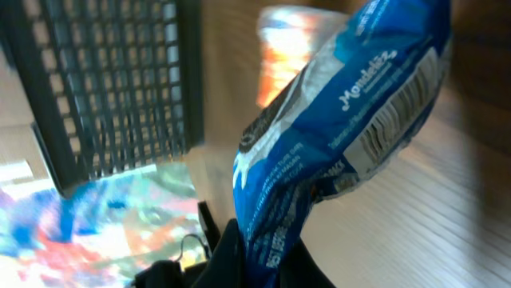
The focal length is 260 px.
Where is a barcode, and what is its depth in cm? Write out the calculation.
Location: (399, 120)
Edge pixels: (354, 166), (438, 65)
Span in pixels = sqrt((438 - 354)^2 + (166 - 65)^2) = 131 px
Actual span: about 3.2 cm
Distance = focal length * actual span / span in pixels = 260 * 3.2 / 131 = 6.4 cm
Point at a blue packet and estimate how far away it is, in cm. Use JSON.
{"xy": [335, 144], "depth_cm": 6.2}
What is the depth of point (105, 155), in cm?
47.5
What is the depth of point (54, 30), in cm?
35.9
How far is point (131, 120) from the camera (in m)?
0.470
